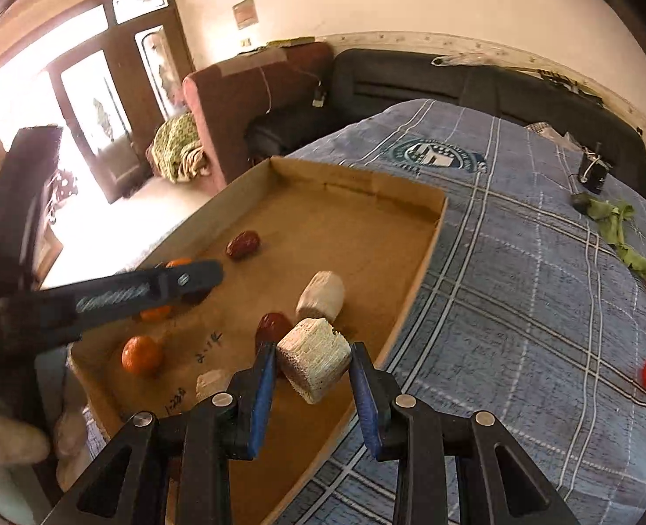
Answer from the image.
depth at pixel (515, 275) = 19.2 cm
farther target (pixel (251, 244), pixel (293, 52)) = pixel (293, 52)
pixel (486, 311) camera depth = 17.5 cm
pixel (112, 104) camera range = 181.9 cm
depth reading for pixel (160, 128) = 175.5 cm
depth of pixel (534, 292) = 17.7 cm
